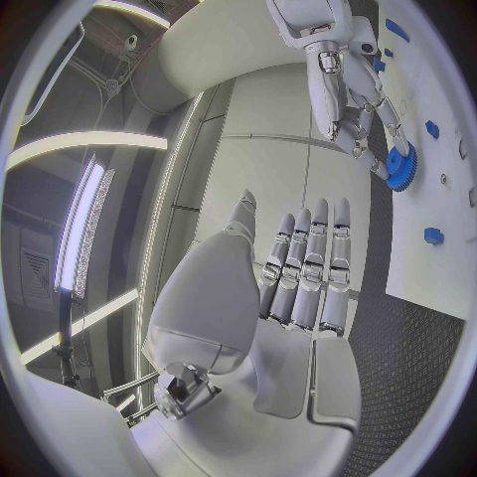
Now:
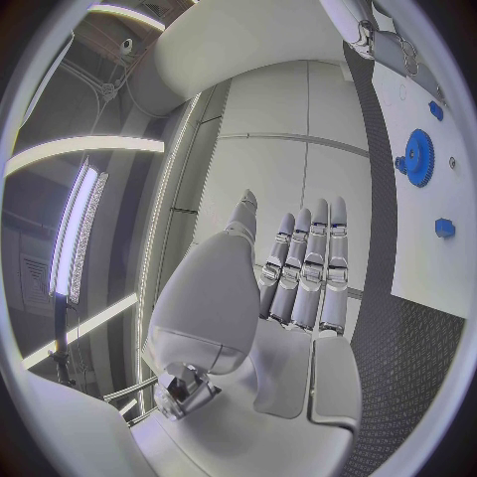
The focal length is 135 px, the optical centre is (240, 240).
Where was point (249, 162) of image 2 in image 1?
[252, 162]
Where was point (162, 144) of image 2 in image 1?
[165, 141]
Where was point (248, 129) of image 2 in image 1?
[251, 129]
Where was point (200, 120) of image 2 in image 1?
[203, 118]
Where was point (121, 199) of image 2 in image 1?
[123, 195]
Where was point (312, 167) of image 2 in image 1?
[314, 169]
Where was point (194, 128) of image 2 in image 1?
[197, 126]
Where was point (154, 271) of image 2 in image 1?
[155, 268]
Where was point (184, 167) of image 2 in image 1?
[186, 165]
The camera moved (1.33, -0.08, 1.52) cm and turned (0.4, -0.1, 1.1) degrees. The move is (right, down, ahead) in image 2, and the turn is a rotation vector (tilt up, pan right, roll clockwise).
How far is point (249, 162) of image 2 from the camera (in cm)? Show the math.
Same point in image 1: (252, 162)
Lens distortion: too large to triangulate
Estimated depth ≈ 103.1 cm
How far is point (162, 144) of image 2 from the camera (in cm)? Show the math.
Same point in image 1: (165, 141)
Lens distortion: too large to triangulate
Estimated depth ≈ 123.1 cm
